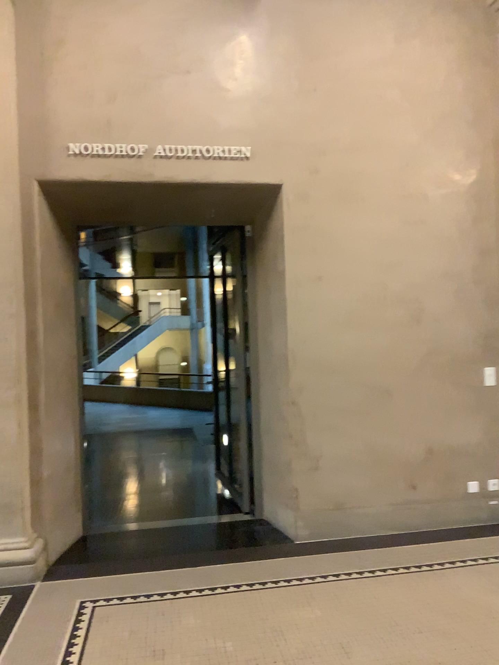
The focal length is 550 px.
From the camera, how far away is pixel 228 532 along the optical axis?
436 centimetres

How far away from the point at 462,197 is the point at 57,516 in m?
3.94

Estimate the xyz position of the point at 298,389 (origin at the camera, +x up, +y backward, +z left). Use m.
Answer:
(-0.48, -4.16, -0.38)

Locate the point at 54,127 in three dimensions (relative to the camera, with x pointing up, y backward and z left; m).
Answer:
(1.41, -3.94, 1.38)

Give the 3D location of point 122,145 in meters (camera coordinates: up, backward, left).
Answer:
(1.30, -4.01, 0.92)

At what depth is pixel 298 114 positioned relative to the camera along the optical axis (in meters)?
4.21

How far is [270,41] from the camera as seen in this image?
13.8 ft

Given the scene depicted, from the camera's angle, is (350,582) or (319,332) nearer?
(350,582)

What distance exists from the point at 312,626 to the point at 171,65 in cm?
380

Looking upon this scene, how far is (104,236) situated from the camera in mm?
4758

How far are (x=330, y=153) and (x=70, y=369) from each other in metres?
2.64

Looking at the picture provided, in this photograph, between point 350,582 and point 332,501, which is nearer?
point 350,582

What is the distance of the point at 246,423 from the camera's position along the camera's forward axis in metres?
4.78

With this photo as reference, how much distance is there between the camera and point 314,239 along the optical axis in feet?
13.8

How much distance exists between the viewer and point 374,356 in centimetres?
428

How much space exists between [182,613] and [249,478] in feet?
5.62

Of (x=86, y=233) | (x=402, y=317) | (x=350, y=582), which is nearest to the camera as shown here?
(x=350, y=582)

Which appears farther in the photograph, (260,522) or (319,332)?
(260,522)

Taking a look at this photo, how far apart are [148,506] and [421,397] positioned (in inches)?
97.0

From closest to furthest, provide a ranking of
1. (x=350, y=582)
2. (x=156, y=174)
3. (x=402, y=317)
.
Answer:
(x=350, y=582) → (x=156, y=174) → (x=402, y=317)

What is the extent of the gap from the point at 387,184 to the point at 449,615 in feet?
9.78

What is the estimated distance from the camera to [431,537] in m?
4.08

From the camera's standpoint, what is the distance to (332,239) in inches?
167
